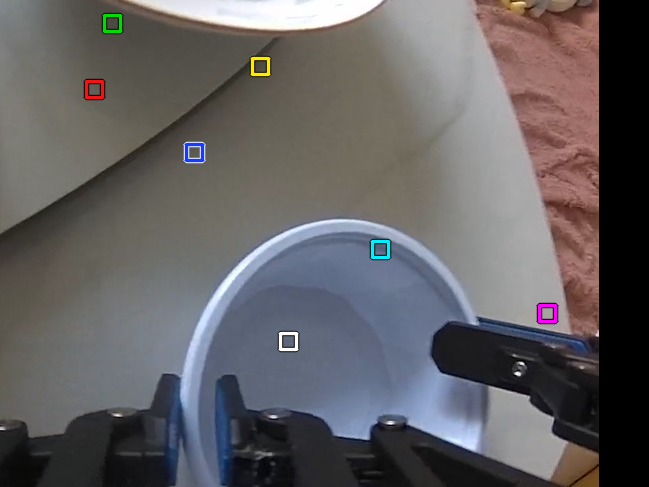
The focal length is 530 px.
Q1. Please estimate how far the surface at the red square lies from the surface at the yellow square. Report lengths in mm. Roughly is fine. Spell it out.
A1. Eighty millimetres

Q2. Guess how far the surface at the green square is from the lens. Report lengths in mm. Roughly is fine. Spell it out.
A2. One hundred eighty-seven millimetres

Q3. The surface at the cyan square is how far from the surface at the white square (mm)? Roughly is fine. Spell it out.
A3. Forty-nine millimetres

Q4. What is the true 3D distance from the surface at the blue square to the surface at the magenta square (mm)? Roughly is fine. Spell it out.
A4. Two hundred fifteen millimetres

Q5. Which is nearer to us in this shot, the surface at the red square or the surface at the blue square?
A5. The surface at the red square

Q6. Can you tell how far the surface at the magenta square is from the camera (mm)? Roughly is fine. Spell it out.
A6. Two hundred eighty-nine millimetres

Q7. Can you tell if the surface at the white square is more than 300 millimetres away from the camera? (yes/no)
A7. No

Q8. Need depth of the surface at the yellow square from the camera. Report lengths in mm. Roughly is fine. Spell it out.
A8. Two hundred thirty-one millimetres

